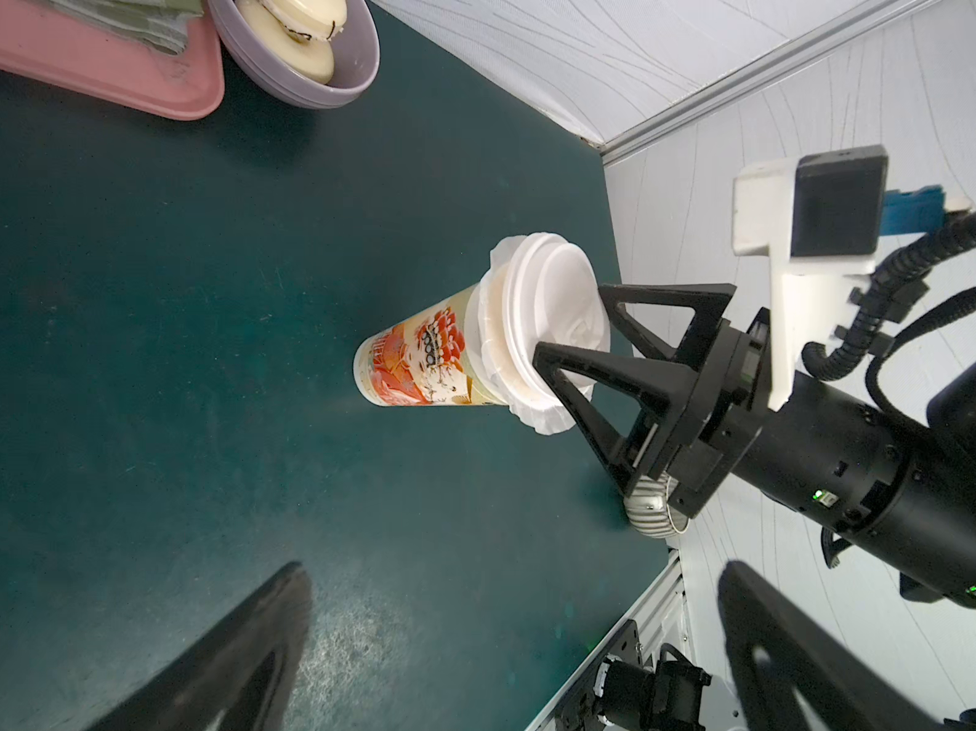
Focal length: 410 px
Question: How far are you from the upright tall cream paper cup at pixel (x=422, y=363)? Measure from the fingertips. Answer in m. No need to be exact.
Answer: It measures 0.19 metres.

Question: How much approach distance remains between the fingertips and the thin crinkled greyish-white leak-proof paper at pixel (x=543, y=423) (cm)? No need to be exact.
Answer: 13 centimetres ahead.

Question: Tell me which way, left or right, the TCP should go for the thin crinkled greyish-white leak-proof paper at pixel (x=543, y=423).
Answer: Right for the thin crinkled greyish-white leak-proof paper at pixel (x=543, y=423).

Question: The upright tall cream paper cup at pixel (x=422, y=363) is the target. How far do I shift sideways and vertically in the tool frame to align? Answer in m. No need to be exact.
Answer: The alignment correction needed for the upright tall cream paper cup at pixel (x=422, y=363) in the end effector's frame is 0.06 metres to the left and 0.04 metres down.

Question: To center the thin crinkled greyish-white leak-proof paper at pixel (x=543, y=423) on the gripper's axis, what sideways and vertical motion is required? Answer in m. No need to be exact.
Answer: To line the gripper up with the thin crinkled greyish-white leak-proof paper at pixel (x=543, y=423) in its own frame, it should move 0.02 metres to the right and 0.05 metres down.

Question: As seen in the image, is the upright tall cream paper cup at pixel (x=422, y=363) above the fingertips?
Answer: Yes.

